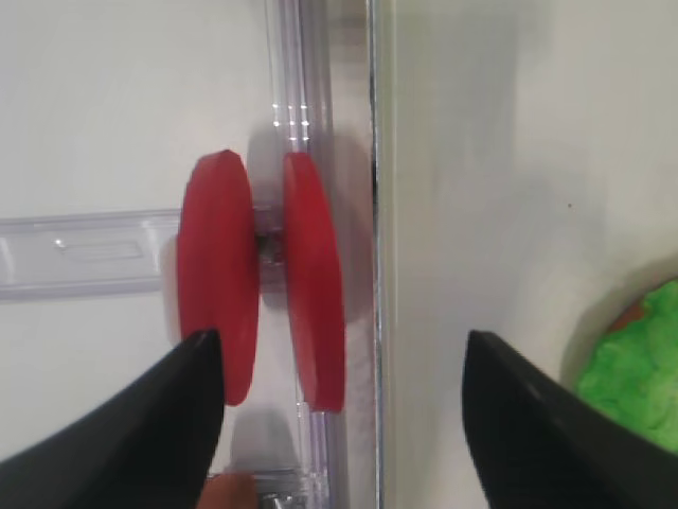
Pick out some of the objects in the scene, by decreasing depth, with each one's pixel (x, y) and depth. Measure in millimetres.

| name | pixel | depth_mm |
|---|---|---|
| green toy lettuce | [630, 376] | 210 |
| brown round object | [636, 312] | 208 |
| clear plastic divided tray | [108, 109] | 199 |
| red oval slice | [217, 260] | 142 |
| red oval slice | [311, 261] | 137 |

